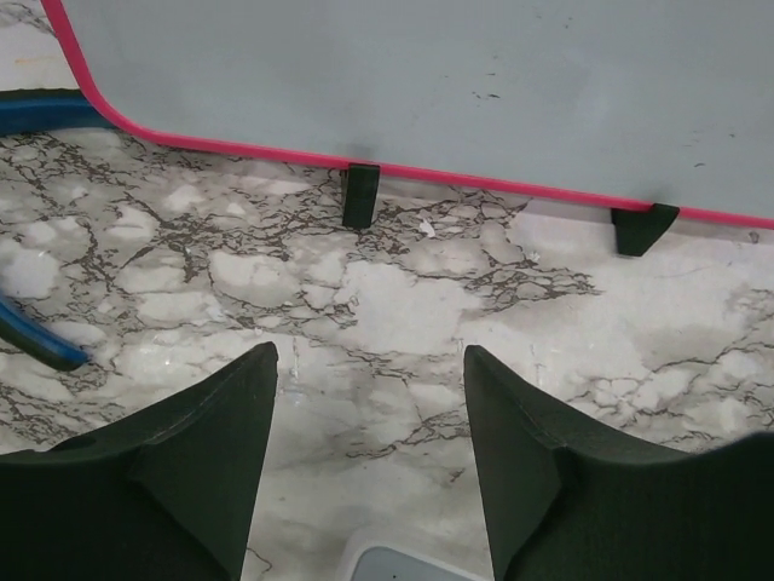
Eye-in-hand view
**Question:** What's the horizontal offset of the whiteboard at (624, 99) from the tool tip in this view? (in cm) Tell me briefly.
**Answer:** 9.5 centimetres right, roughly.

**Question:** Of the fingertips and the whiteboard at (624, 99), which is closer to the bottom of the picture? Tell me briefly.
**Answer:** The fingertips are closer to the bottom edge than the whiteboard at (624, 99).

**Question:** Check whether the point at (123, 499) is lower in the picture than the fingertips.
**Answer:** Yes.

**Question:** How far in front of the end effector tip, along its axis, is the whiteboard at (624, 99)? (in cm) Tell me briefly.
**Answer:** Roughly 8.8 centimetres.

